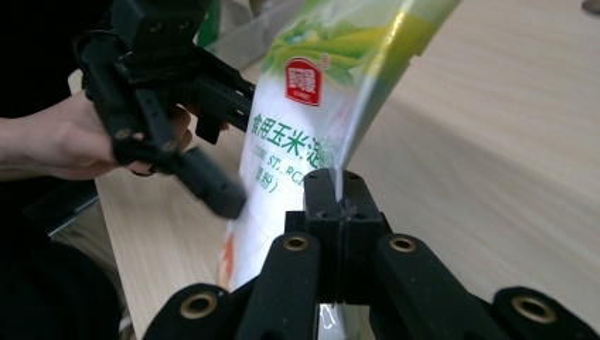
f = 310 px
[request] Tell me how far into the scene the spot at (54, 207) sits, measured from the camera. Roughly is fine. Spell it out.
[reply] Forty-eight inches.
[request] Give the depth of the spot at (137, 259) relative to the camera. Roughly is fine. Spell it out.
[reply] Ten inches.
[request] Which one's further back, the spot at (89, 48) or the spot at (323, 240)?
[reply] The spot at (89, 48).
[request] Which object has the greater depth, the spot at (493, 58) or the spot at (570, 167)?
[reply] The spot at (493, 58).
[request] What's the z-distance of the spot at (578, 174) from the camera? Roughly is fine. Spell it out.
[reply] Eight inches.
